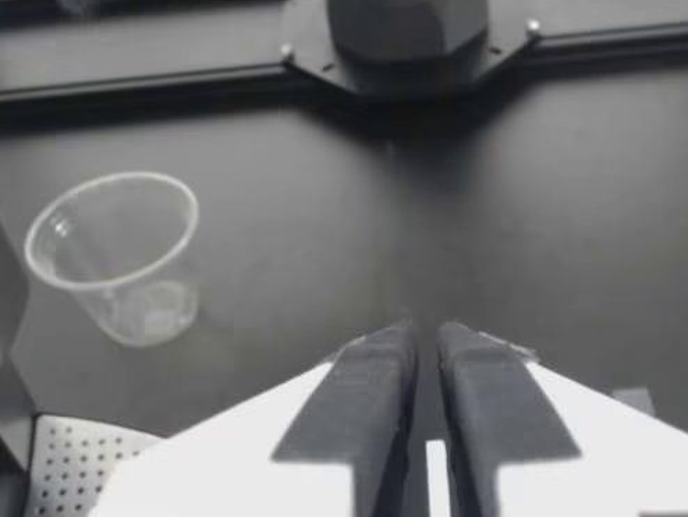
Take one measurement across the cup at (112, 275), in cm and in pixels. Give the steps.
True span: about 9.5 cm
Edges: (112, 174), (112, 337)
Span in the image = 337 - 174 = 163 px
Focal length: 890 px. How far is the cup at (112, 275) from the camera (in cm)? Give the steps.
Depth = focal length * true span / span in the image = 890 * 9.5 / 163 = 51.9 cm
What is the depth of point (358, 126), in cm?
63.2
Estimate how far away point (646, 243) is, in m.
0.536
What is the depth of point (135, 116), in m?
0.660
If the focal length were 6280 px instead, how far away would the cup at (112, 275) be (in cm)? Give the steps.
Depth = focal length * true span / span in the image = 6280 * 9.5 / 163 = 366.0 cm
